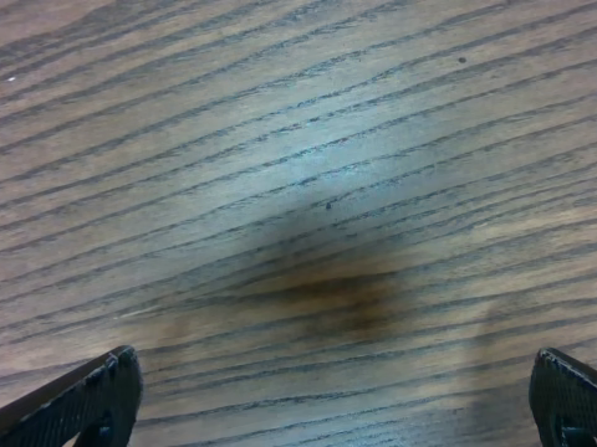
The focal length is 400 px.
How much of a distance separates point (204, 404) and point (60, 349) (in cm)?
4.9

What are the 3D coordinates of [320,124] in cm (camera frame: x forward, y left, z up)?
(13.2, -0.7, 3.2)

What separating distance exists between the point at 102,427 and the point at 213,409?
5.1 cm

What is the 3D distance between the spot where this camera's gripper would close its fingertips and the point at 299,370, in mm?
38

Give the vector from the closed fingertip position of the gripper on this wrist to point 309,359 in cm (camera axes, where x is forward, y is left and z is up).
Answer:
(3.5, 0.5, -0.9)

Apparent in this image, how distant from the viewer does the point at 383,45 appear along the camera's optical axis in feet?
0.430

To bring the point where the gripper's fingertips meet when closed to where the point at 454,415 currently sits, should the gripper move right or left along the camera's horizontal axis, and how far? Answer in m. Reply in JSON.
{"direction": "right", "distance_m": 0.042}

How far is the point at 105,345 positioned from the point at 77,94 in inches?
3.22

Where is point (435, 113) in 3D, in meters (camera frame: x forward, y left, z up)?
(0.129, -0.045, 0.036)

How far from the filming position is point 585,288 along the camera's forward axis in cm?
12.4

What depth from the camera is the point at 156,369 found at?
13.3cm

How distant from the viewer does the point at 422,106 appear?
0.130 metres

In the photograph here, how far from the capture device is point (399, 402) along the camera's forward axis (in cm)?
12.8

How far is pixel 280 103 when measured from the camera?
133mm

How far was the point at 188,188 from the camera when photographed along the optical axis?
13.4cm

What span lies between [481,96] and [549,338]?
8.3cm

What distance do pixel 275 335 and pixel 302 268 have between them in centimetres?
2.3

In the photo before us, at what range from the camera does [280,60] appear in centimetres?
13.3

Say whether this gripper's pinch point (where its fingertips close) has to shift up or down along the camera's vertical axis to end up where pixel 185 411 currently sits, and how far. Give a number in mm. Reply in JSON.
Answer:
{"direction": "down", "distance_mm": 26}

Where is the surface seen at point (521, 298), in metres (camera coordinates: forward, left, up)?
(0.126, -0.073, -0.025)

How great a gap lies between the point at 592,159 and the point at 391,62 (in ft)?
0.245

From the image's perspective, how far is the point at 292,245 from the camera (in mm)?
131
